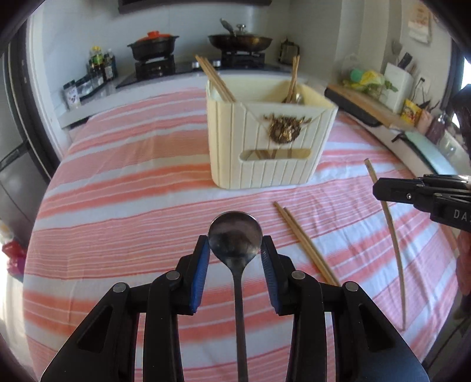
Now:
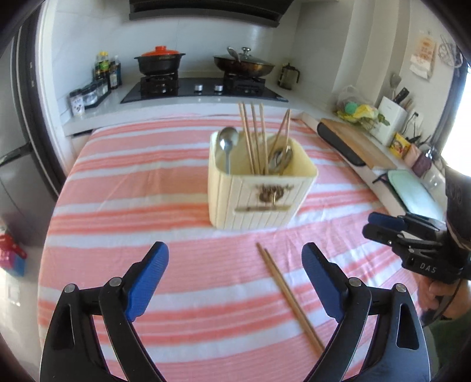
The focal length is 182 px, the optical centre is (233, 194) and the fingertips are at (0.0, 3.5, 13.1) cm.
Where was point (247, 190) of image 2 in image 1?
[254, 122]
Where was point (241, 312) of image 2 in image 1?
[259, 296]
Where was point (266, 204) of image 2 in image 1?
[280, 146]
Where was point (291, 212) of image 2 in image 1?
[311, 160]
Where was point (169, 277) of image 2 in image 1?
[161, 250]
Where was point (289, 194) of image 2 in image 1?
[307, 132]
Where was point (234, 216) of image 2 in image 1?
[241, 165]
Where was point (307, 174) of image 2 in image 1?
[326, 106]
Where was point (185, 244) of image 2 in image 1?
[181, 209]
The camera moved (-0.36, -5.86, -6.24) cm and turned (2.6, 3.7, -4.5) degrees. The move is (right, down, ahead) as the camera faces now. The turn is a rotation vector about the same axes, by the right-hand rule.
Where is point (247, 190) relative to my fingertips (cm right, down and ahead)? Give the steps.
Same point in image 1: (254, 122)
Lens distortion: small
Corrected for the turn = (254, 122) rotated by (-2.6, -3.7, 4.5) degrees = (247, 133)
Parallax in y = 133 - 190 = -57 px
Pixels from centre = 133 - 194 = -61 px
Depth = (focal length · move down - pixels from centre · move ahead) / parallax = (182 · (-5.86) - (-61) · (-6.24)) / (-57) = (-1066.52 - 380.64) / (-57) = -1447.16 / (-57) = 25.4 cm
Right of the camera = (x - centre x) · depth / focal length = (247 - 233) · 25.4 / 182 = 2.0 cm
Down from the camera = (y - centre y) · depth / focal length = (190 - 194) · 25.4 / 182 = -0.6 cm
From the fingertips = (right, down, depth) - fingertips = (2.0, -0.6, 25.4) - (0.0, 3.5, 13.1) = (2.0, -4.1, 12.3) cm
If I closed now, would that point be between the fingertips? no
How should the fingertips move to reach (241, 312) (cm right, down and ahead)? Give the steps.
Same point in image 1: (259, 296)
Lens distortion: too large to triangulate
Depth by eye ≈ 21.9 cm
Right of the camera ≈ 1.1 cm
Down from the camera ≈ 16.7 cm
From the fingertips = (right, down, depth) - fingertips = (1.1, 16.7, 21.9) - (0.0, 3.5, 13.1) = (1.1, 13.2, 8.8) cm
If I closed now, would that point be between the fingertips? no
